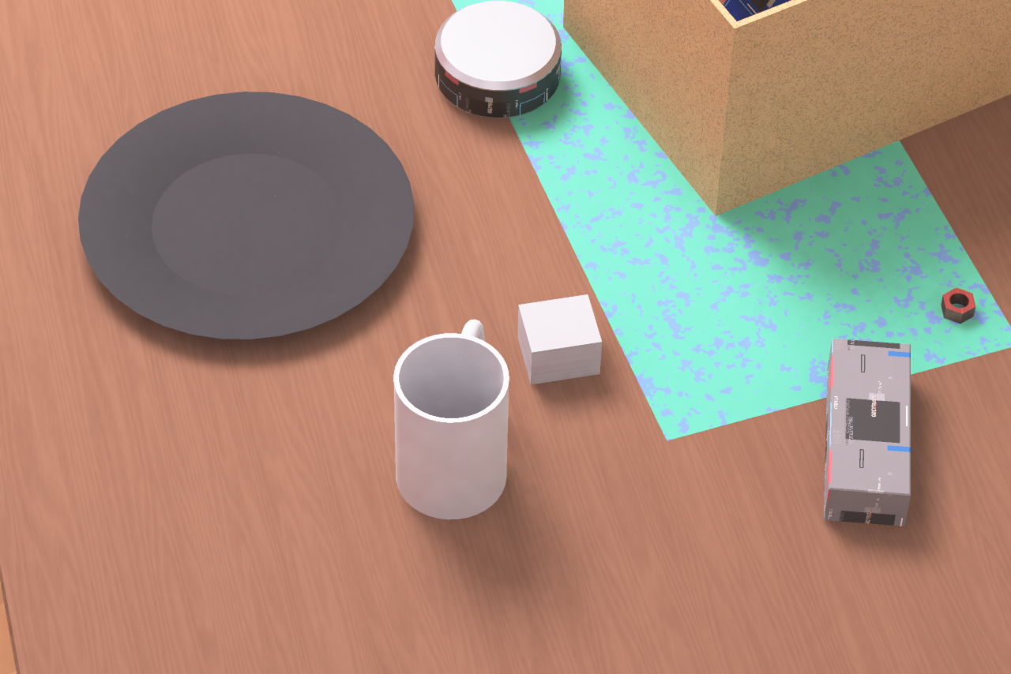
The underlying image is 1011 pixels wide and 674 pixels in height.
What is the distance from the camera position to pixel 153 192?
1.991m

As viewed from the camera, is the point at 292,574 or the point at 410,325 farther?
the point at 410,325

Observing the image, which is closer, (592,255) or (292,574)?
(292,574)

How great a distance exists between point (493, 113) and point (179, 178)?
21.3 cm

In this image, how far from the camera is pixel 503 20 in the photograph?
205.8 cm

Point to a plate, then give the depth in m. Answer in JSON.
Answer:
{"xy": [246, 215], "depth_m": 1.982}

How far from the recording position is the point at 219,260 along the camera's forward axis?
6.420 feet

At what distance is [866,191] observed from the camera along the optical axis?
79.13 inches

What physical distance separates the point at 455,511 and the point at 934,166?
0.431 metres

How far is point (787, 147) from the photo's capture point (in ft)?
6.496

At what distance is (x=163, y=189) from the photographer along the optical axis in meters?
1.995

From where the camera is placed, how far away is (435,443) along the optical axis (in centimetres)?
177.8

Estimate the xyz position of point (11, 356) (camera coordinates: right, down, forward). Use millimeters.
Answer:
(-309, 12, 1909)

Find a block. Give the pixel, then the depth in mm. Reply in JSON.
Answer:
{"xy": [559, 339], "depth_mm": 1883}

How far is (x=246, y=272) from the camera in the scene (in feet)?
6.400

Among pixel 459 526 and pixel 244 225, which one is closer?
pixel 459 526

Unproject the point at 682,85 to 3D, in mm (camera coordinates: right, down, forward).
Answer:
(113, -162, 1964)

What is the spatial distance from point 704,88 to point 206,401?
371 millimetres

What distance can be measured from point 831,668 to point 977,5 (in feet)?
1.548
